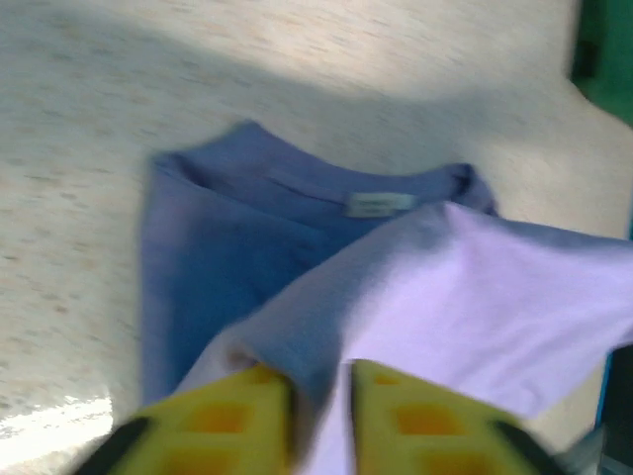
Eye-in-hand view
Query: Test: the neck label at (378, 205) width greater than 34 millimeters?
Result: no
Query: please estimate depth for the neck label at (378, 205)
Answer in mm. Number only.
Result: 243
